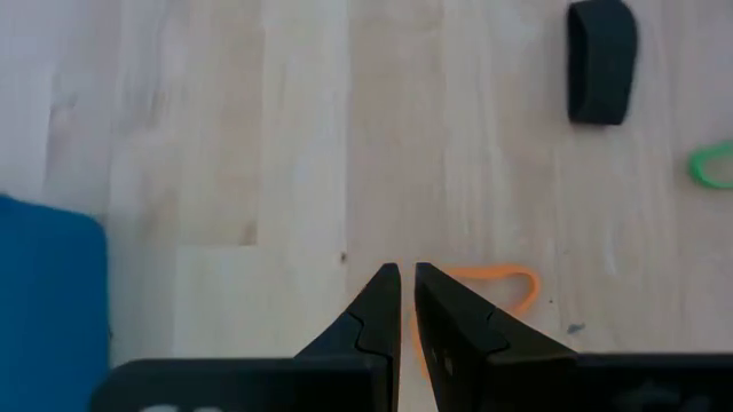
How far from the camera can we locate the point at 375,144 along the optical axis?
18.0cm

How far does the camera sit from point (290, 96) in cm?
19.2

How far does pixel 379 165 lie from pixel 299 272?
0.214 feet

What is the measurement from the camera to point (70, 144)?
0.718 feet

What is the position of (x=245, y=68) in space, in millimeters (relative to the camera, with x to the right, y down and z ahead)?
(-67, -77, 199)

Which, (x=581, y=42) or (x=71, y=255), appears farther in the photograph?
(x=71, y=255)

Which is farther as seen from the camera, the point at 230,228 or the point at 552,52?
the point at 230,228

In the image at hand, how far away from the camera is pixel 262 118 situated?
194mm

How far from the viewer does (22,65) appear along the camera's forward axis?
0.23 metres

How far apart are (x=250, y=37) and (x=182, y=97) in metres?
0.05

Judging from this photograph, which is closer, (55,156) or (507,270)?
(507,270)

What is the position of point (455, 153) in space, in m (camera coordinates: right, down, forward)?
(0.040, -0.026, 0.172)

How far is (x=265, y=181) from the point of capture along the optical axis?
190 millimetres

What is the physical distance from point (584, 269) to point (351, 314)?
126 mm

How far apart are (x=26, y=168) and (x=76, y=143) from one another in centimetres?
3.7

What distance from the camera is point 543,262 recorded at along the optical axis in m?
0.16

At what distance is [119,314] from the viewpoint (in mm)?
200
